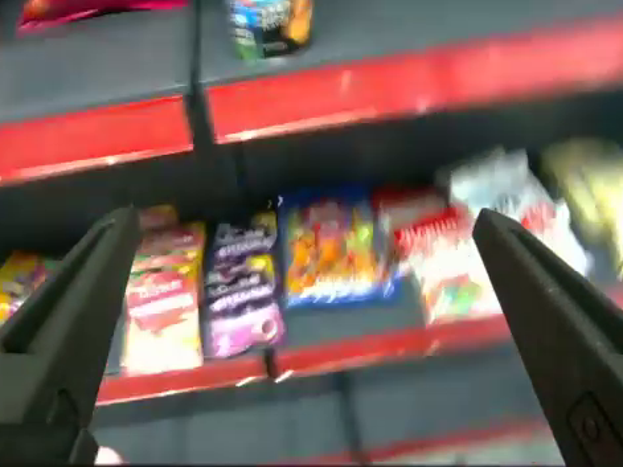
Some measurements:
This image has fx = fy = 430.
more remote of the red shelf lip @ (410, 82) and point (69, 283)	The red shelf lip @ (410, 82).
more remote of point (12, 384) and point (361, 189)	Point (361, 189).
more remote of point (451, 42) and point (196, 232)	Point (196, 232).
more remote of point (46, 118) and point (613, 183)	Point (613, 183).
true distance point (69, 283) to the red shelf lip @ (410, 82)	285mm.
